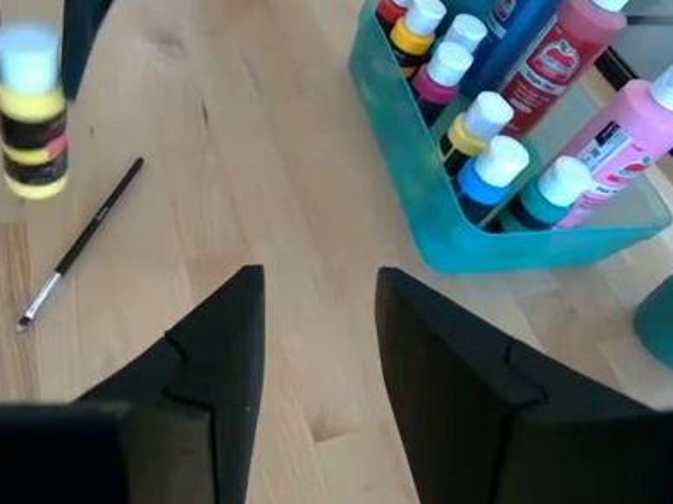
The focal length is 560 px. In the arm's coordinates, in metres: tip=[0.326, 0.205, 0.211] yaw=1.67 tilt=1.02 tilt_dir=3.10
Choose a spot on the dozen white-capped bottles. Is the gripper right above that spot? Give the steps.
Dozen white-capped bottles: pixel (536, 79)
Spot straight below the gripper: (200, 493)
Offset right in the image ≈ 0.247 m
Offset up in the image ≈ 0.304 m
Image right, in the arm's axes = (cos(yaw), sin(yaw)) = (cos(1.67), sin(1.67)) = (-0.099, 0.995)
Image up, in the arm's axes = (-sin(yaw), cos(yaw)) = (-0.995, -0.099)
Move = offset right × image right + offset up × image up = 0.247 × (-0.099, 0.995) + 0.304 × (-0.995, -0.099) = (-0.327, 0.216) m
Goal = tip + move = (0.326, 0.205) + (-0.327, 0.216) = (-0.001, 0.421) m
Distance to move = √((-0.327)² + 0.216²) = 0.392 m
Lined up (within 0.02 m)? 0.392 ≥ 0.02, so no
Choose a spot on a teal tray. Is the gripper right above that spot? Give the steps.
Teal tray: pixel (450, 226)
Spot straight below the gripper: (200, 493)
Offset right in the image ≈ 0.152 m
Offset up in the image ≈ 0.161 m
Image right, in the arm's axes = (cos(yaw), sin(yaw)) = (cos(1.67), sin(1.67)) = (-0.099, 0.995)
Image up, in the arm's axes = (-sin(yaw), cos(yaw)) = (-0.995, -0.099)
Move = offset right × image right + offset up × image up = 0.152 × (-0.099, 0.995) + 0.161 × (-0.995, -0.099) = (-0.175, 0.135) m
Goal = tip + move = (0.326, 0.205) + (-0.175, 0.135) = (0.151, 0.340) m
Distance to move = √((-0.175)² + 0.135²) = 0.221 m
Lined up (within 0.02 m)? 0.221 ≥ 0.02, so no
